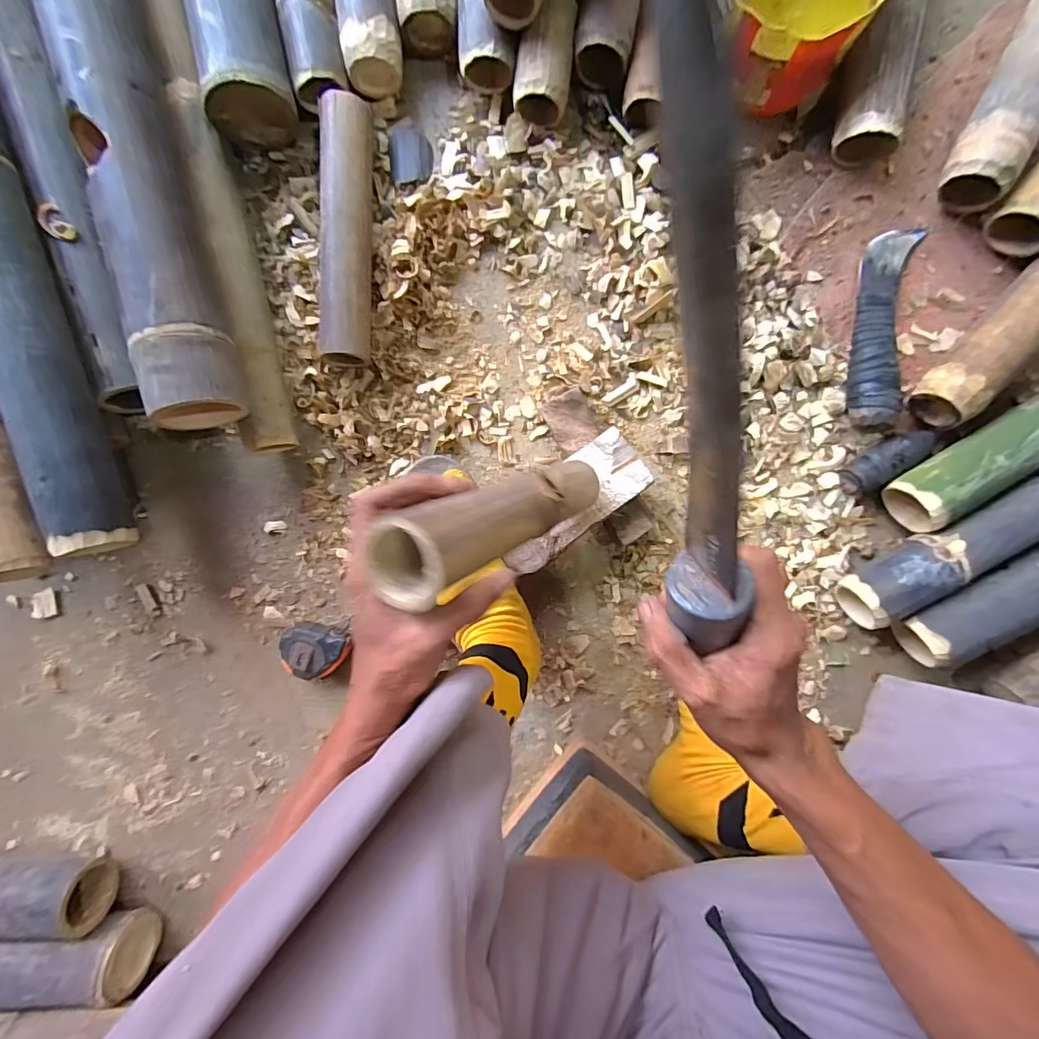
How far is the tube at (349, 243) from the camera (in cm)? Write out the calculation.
Endpoints: (345, 91), (345, 363)
Actual span ≈ 26.4 cm
Span in the image = 363 − 91 = 272 px
Focal length ≈ 500 px
Depth = focal length × actual span ÷ span in the image = 500 × 26.4 ÷ 272 = 48.5 cm
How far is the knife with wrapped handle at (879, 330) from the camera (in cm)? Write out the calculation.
Endpoints: (895, 229), (868, 430)
Actual span ≈ 20.1 cm
Span in the image = √((895 − 868)² + (430 − 229)²) = 203 px
Depth = focal length × actual span ÷ span in the image = 500 × 20.1 ÷ 203 = 49.5 cm
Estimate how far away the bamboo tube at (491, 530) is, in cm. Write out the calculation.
Endpoints: (367, 567), (599, 492)
Actual span ≈ 16.7 cm
Span in the image = √((599 − 367)² + (567 − 492)²) = 244 px
Depth = focal length × actual span ÷ span in the image = 500 × 16.7 ÷ 244 = 34.2 cm
